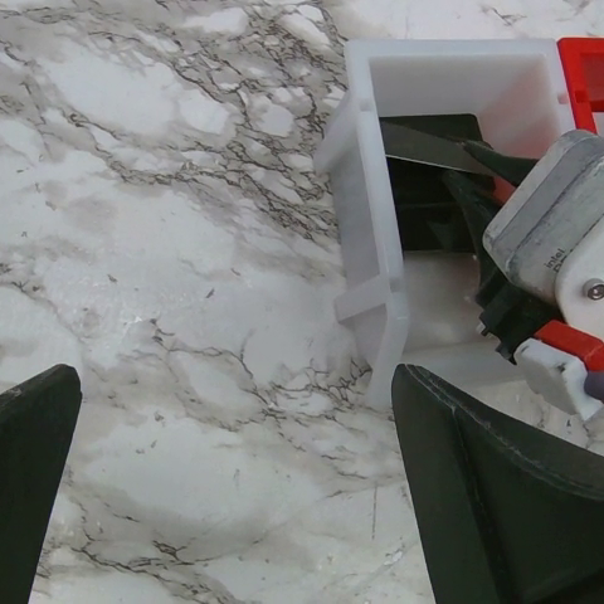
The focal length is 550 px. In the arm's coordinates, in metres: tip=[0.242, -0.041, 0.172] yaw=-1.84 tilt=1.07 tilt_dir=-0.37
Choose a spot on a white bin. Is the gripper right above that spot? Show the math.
White bin: pixel (402, 296)
Where the gripper would land: (198, 395)
Error right in the picture ≈ 0.087 m
Error up in the picture ≈ 0.042 m
Picture right, in the arm's axes = (cos(yaw), sin(yaw)) = (cos(-1.84), sin(-1.84)) = (-0.266, -0.964)
Picture up, in the arm's axes = (-sin(yaw), cos(yaw)) = (0.964, -0.266)
Move = error right × picture right + error up × picture up = 0.087 × (-0.266, -0.964) + 0.042 × (0.964, -0.266) = (0.017, -0.095) m
New position = tip + move = (0.242, -0.041) + (0.017, -0.095) = (0.259, -0.136) m
Distance to move = √(0.017² + (-0.095)²) = 0.097 m
Lined up (within 0.02 m)? 0.097 ≥ 0.02, so no
